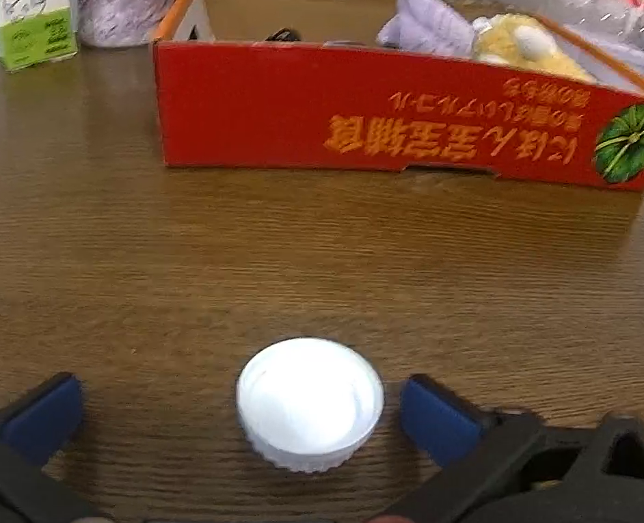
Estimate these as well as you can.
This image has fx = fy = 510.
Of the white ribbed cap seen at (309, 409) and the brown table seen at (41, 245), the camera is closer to the white ribbed cap.
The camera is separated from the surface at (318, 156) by 0.272 m.
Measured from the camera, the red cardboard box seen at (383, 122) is 0.262 m away.
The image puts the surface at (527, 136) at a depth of 0.276 m.
